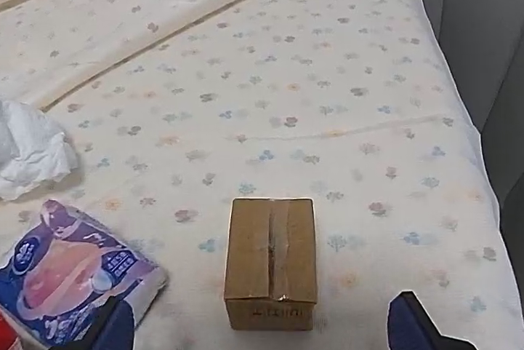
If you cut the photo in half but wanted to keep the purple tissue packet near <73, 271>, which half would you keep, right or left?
left
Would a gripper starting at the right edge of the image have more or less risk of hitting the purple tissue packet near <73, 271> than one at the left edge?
less
